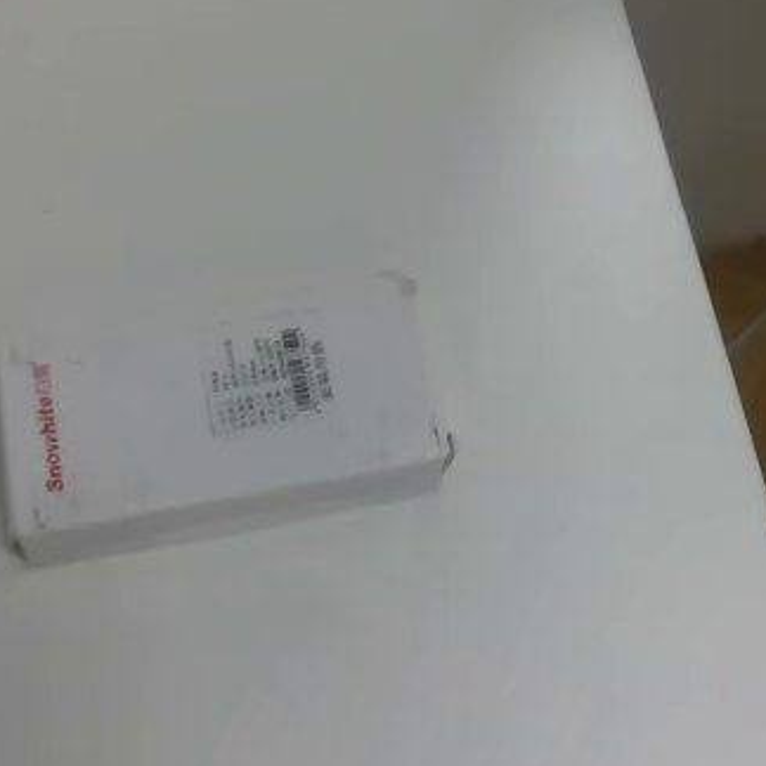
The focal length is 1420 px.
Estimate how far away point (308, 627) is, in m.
0.509
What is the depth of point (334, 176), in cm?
59.1
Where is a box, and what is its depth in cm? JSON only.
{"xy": [265, 407], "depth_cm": 51.4}
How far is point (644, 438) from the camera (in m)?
0.551
